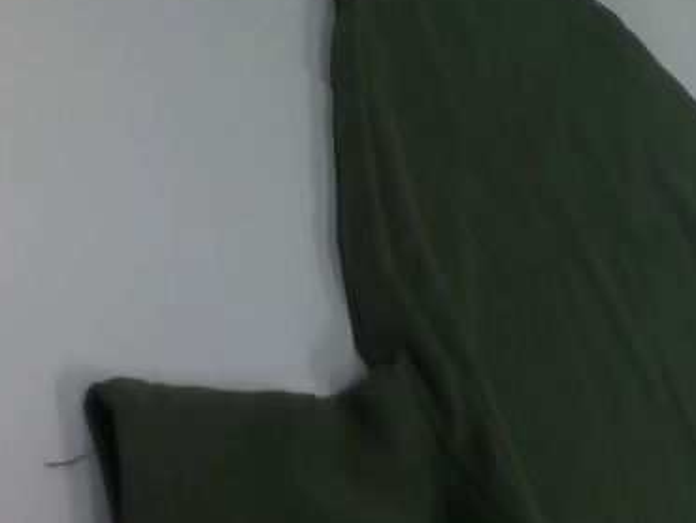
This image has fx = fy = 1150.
Which is further off, the surface at (519, 408) or the surface at (112, 197)?
Answer: The surface at (519, 408)
I'm trying to tell which is farther from the camera, the surface at (378, 255) or the surface at (4, 433).
Answer: The surface at (378, 255)
Along the viewing direction, how far away is the surface at (442, 388)?
Answer: 31.3 cm
